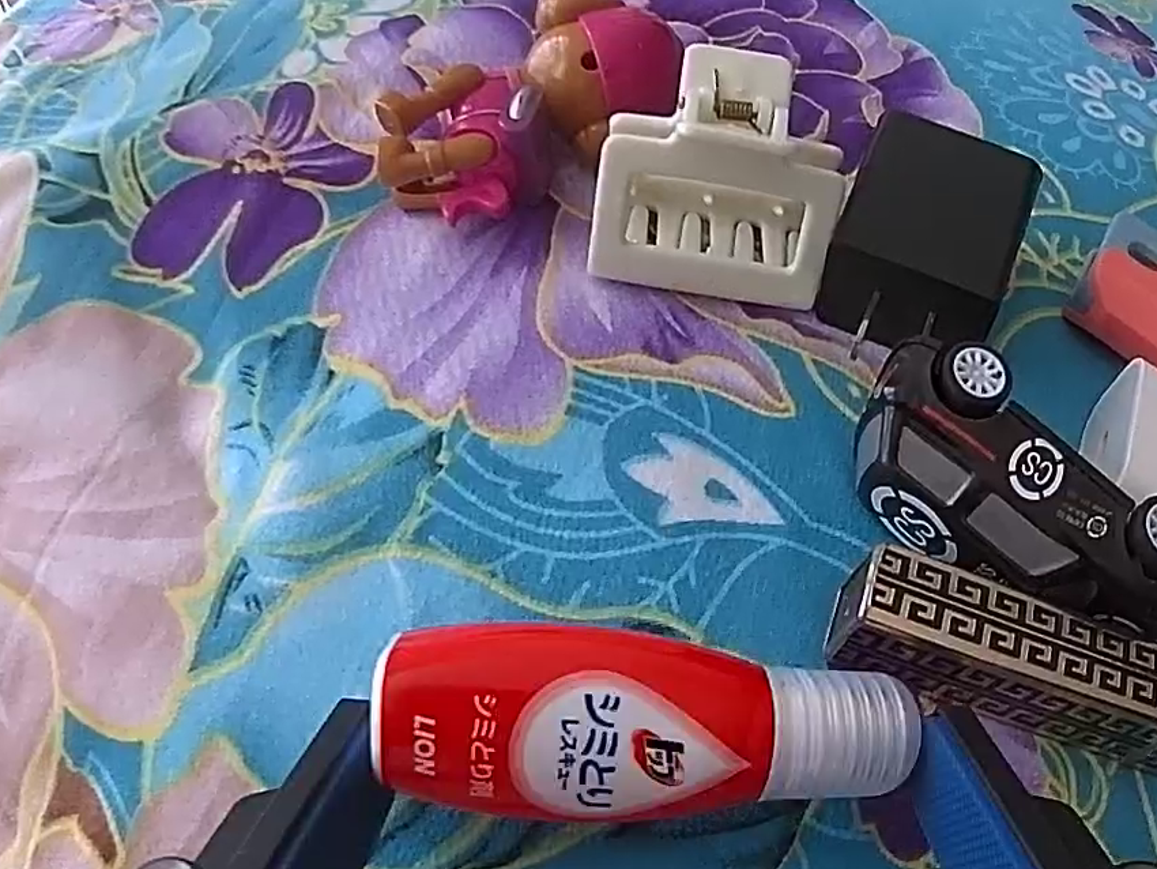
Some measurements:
Prompt: Which of the red stain-remover bottle seen at (505, 715) or the doll seen at (603, 57) survives longer if the picture is cropped downward from its top?
Response: the red stain-remover bottle

Prompt: After a quarter turn clockwise of the image, which of the white charger seen at (1156, 439) or the red stain-remover bottle seen at (505, 715) lies closer to the left edge?
Response: the red stain-remover bottle

Prompt: To narrow the gap between the red stain-remover bottle seen at (505, 715) and the white charger seen at (1156, 439) by nudging only the white charger seen at (1156, 439), which side of the white charger seen at (1156, 439) do you touch, right or left, in the camera's view?
Response: right

Prompt: Would the NumPy slice img[:, img.shape[1] // 2:] include the white charger seen at (1156, 439)?
Response: yes

Prompt: If each object's y is its pixel distance from the top edge of the image, which is farther from zero, the doll seen at (603, 57) or the white charger seen at (1156, 439)?
Response: the white charger

